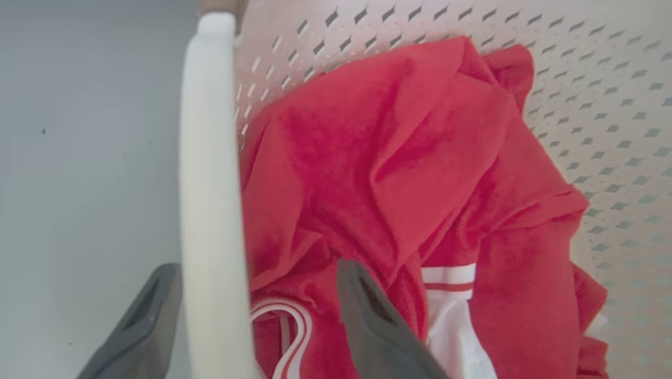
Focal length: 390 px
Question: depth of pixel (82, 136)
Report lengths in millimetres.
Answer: 191 millimetres

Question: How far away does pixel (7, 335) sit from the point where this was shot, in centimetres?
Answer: 15.8 centimetres

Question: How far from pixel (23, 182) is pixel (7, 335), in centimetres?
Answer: 7.9 centimetres

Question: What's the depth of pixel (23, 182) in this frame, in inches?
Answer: 6.9 inches

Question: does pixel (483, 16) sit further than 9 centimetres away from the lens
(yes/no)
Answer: yes

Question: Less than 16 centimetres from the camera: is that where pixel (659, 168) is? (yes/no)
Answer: no

